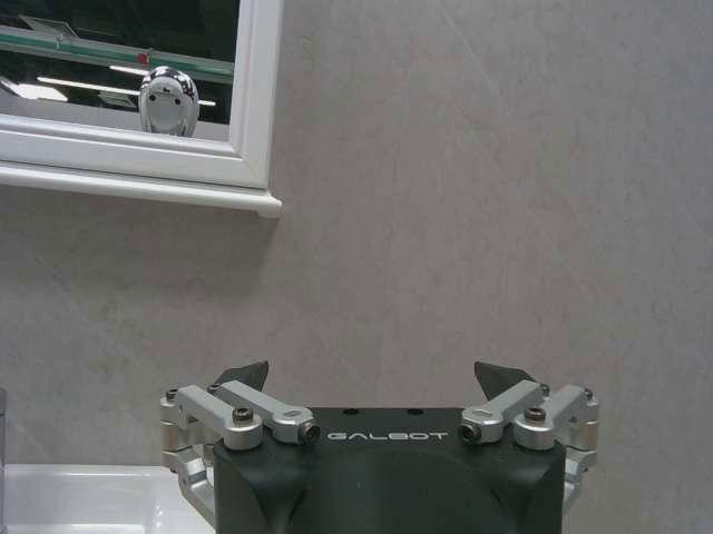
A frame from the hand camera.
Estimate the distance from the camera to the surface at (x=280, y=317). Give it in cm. The camera depth at the surface at (x=280, y=317) is 62.9 centimeters.
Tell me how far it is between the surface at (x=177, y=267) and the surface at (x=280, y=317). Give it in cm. Measured point to point, the surface at (x=177, y=267) and the surface at (x=280, y=317) are 15.6 centimeters apart.
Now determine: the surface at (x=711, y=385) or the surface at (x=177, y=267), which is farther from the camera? Out of the surface at (x=711, y=385) and the surface at (x=177, y=267), the one further from the camera is the surface at (x=711, y=385).
